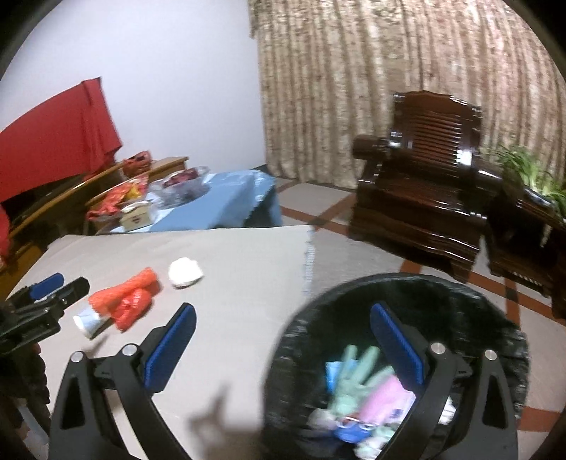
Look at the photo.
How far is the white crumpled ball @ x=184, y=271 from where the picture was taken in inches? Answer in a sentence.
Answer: It's about 14.0 inches away.
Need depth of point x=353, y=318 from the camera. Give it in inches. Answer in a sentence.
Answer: It's roughly 11.5 inches from the lens.
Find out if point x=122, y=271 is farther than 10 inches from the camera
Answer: yes
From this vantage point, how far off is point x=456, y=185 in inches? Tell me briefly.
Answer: Around 44.2 inches.
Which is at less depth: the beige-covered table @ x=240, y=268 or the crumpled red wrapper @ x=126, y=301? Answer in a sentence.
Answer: The closer one is the crumpled red wrapper.
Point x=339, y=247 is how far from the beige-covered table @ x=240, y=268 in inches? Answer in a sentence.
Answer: I'd say 37.7 inches.
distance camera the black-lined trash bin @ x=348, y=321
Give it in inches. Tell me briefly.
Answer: 11.4 inches, roughly.
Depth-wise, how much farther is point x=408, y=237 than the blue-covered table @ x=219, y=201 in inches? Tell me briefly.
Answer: Looks like 12.7 inches.
